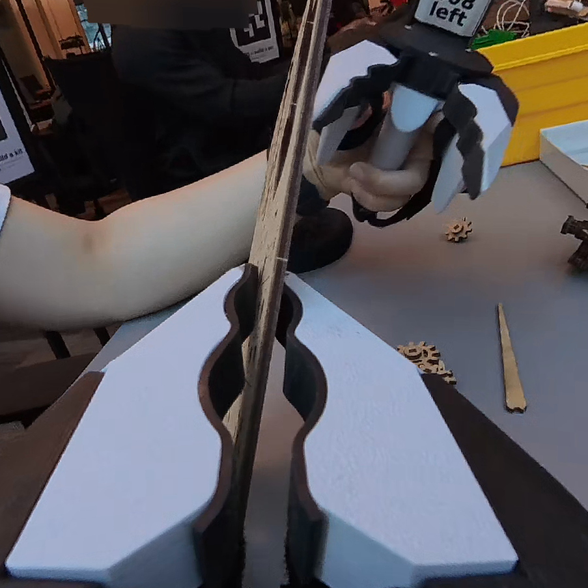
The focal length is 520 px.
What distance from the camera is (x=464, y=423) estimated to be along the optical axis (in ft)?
0.280

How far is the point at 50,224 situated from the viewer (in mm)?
439

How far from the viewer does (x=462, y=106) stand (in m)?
0.288

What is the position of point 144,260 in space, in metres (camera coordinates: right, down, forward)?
(-0.128, -0.027, 0.440)

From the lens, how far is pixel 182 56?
116.1 cm

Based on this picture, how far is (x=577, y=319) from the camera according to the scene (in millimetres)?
319

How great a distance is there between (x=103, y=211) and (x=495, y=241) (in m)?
2.966

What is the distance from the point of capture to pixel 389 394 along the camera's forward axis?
91 millimetres

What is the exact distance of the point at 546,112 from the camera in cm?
56.4

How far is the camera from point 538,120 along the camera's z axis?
0.568 m

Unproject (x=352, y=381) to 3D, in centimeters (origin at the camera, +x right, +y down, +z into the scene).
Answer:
(1.0, 1.6, 9.4)

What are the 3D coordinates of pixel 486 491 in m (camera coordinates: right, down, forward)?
(0.027, 0.028, 0.073)

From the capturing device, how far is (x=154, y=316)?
1.493 ft
